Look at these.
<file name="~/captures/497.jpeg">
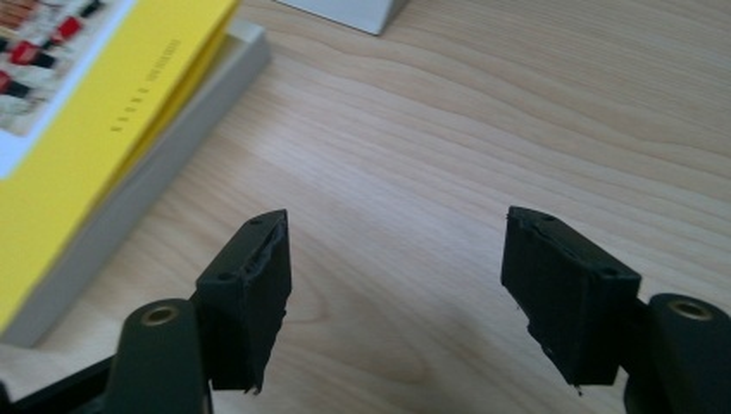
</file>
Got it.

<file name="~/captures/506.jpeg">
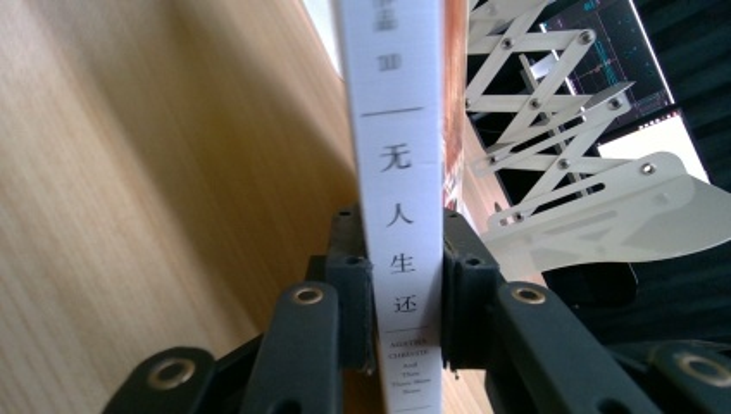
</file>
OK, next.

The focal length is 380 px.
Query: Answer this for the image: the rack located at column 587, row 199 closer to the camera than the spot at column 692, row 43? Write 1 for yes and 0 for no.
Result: 1
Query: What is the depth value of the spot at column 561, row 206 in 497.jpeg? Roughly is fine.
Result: 139 millimeters.
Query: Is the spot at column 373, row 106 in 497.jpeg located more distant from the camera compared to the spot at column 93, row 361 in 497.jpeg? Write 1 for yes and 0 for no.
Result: 1
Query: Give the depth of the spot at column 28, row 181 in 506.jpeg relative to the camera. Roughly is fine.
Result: 90 millimeters.
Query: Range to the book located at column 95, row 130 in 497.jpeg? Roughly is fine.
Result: 128 millimeters.
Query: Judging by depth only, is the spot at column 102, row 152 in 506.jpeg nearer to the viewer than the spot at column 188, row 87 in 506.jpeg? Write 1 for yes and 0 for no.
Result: 1
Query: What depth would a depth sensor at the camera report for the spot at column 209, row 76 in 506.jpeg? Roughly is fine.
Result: 152 millimeters.
